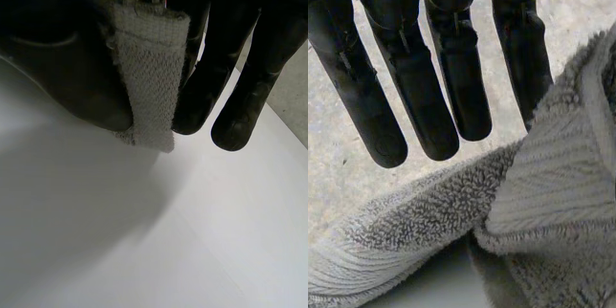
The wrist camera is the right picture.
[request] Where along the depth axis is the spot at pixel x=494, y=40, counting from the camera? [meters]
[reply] 0.645 m.
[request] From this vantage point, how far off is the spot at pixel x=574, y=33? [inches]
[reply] 27.2 in.
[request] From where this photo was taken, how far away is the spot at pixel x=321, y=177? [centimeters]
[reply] 56.7 cm.
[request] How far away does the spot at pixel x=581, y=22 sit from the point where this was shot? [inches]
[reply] 27.3 in.
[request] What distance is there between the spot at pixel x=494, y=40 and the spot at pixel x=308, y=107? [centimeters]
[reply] 30.8 cm.
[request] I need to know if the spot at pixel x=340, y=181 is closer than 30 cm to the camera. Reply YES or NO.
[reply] NO.
